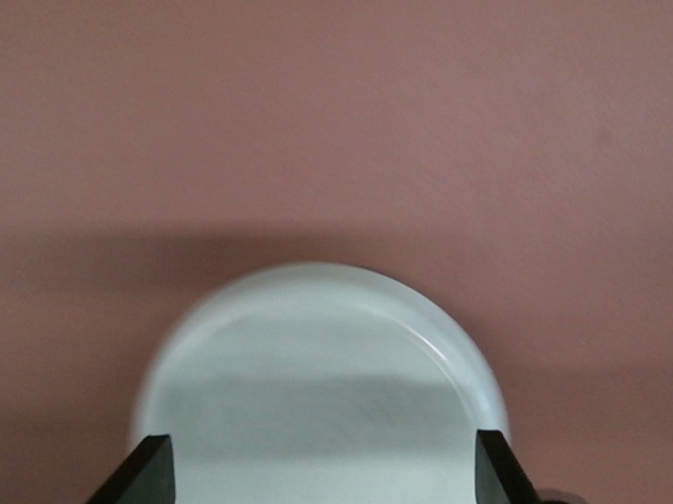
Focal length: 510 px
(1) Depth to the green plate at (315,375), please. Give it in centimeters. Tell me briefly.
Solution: Around 24.1 centimeters.
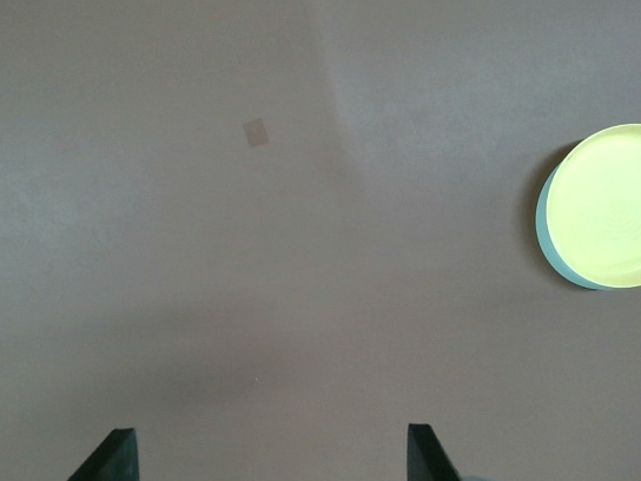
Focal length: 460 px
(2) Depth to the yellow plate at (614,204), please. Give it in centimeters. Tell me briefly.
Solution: Around 56.0 centimeters.
